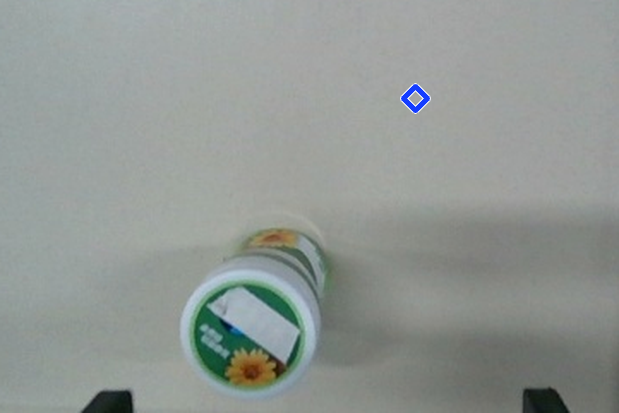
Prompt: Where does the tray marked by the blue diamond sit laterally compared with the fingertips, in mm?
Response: Right: 30 millimetres.

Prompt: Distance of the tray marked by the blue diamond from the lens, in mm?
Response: About 332 millimetres.

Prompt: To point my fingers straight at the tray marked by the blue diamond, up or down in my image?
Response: Up.

